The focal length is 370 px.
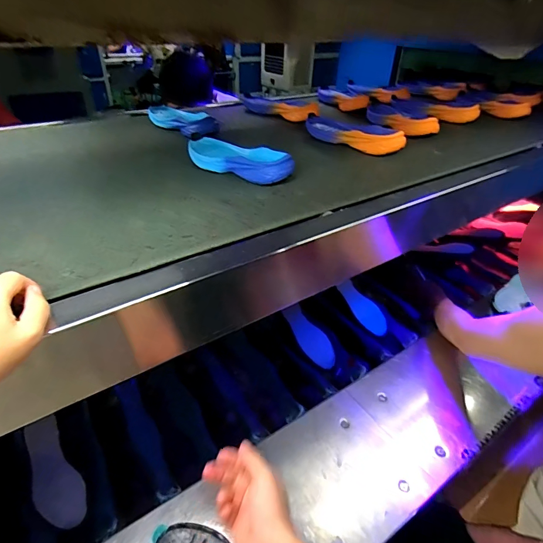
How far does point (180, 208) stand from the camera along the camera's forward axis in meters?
0.526

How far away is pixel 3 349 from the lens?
0.897 ft

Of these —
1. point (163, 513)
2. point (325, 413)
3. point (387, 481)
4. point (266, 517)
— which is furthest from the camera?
point (325, 413)

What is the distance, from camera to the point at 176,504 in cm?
57.7

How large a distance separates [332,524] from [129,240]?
519 millimetres

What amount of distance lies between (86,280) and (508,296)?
992 millimetres

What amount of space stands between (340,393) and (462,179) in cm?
46.3

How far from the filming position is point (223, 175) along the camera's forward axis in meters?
0.618

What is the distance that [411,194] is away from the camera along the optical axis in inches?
22.40

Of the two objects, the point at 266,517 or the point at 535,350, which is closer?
the point at 266,517

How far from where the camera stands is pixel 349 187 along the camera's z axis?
2.032 feet

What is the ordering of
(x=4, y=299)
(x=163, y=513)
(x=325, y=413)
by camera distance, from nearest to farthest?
(x=4, y=299) → (x=163, y=513) → (x=325, y=413)

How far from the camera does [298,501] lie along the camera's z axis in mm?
582

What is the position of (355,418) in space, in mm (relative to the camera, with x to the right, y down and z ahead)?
(161, 281, 701)

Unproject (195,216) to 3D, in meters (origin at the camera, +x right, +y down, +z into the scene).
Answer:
(-0.105, -0.075, 0.504)

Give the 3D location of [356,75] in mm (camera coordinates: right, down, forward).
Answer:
(364, -834, 1560)

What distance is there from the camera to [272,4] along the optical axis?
7.18 inches

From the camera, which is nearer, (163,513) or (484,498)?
(163,513)

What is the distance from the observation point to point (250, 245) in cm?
44.2

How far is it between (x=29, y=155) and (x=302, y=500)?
0.767 meters

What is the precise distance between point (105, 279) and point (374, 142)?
0.577 m

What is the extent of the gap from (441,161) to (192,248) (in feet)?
1.818

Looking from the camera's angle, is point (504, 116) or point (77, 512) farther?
point (504, 116)
